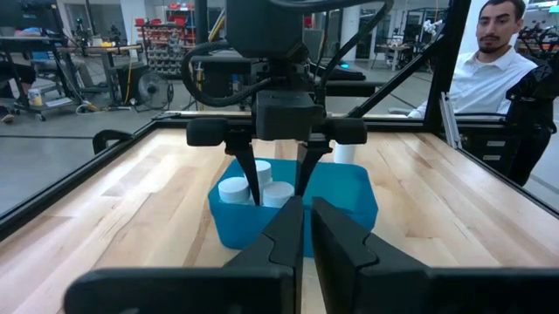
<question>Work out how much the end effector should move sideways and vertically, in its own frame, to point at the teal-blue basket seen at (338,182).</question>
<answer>2.8 inches right; 4.7 inches down</answer>
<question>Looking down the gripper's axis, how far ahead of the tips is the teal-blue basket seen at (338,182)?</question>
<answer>11.2 inches</answer>
